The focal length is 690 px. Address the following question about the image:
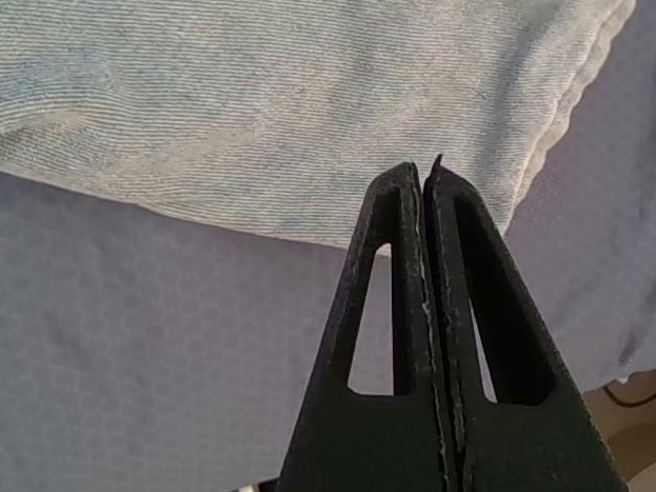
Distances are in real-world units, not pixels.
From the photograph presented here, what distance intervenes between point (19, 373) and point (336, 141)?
13.0 cm

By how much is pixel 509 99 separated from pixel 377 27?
0.195 feet

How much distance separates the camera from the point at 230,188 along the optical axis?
22.0 cm

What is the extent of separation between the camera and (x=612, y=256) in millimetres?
309

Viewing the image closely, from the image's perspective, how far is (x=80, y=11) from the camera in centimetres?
17.9

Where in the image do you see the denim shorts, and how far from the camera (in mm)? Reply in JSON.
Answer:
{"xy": [211, 14], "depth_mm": 193}

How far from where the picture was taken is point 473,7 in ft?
0.74

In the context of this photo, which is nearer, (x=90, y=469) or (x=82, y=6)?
(x=82, y=6)

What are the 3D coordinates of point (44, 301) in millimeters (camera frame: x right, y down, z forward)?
(-91, 18, 225)

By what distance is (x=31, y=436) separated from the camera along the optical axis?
0.802 feet

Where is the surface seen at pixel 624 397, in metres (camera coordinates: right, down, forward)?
(0.494, 0.252, 1.122)

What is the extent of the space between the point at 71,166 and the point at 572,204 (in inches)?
7.81

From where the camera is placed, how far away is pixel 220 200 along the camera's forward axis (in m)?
0.22

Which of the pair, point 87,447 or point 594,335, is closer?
point 87,447

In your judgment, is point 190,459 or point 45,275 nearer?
point 45,275

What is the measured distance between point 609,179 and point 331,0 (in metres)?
0.15

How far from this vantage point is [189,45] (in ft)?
0.64

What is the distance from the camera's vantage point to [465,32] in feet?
0.75
